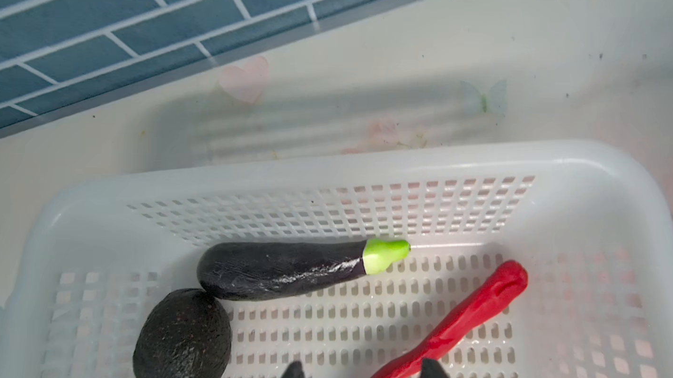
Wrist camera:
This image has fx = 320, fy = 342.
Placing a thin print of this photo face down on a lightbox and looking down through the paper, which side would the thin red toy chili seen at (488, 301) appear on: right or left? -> Left.
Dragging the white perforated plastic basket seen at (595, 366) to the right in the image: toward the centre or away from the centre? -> Away from the centre.
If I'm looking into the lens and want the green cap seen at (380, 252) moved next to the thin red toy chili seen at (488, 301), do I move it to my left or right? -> Left.
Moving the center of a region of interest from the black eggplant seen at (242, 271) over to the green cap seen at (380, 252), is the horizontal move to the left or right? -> Right.
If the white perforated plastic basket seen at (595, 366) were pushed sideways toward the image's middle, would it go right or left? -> Left.
